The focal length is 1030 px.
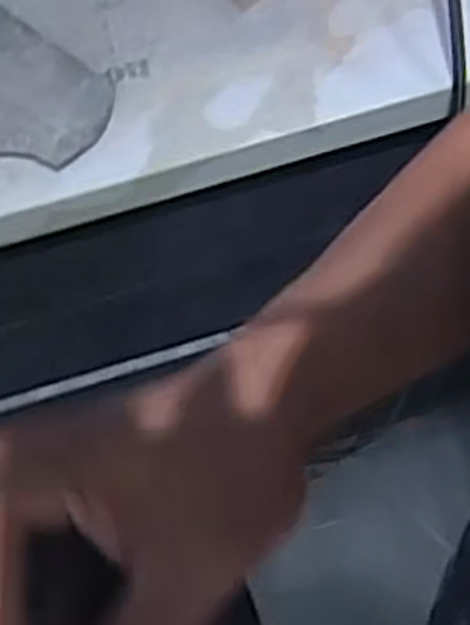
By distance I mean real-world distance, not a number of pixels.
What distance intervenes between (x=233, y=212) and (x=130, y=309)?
18.5 cm

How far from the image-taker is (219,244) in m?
0.94

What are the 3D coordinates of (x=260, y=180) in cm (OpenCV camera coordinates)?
(2.2, -10.9, 84.1)

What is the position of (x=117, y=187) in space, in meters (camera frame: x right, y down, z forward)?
(-0.088, -0.096, 0.794)

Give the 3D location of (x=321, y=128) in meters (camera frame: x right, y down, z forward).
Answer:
(0.068, -0.144, 0.797)

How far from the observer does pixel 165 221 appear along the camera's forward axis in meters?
0.87

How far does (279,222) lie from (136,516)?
66.6 centimetres

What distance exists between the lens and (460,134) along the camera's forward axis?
41.6cm

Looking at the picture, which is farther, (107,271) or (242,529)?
(107,271)

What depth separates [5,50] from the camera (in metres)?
0.86

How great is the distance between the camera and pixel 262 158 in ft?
2.67

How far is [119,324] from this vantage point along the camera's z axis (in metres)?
1.04

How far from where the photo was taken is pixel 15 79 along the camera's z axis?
84.8 centimetres

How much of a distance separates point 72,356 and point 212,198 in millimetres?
306

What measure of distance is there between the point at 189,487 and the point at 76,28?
0.64 meters

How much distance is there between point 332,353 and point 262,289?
70.5cm

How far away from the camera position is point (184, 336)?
1.10 m

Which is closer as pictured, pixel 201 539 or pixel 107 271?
pixel 201 539

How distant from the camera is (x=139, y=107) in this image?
0.82 m

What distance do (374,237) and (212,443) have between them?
12.3 centimetres
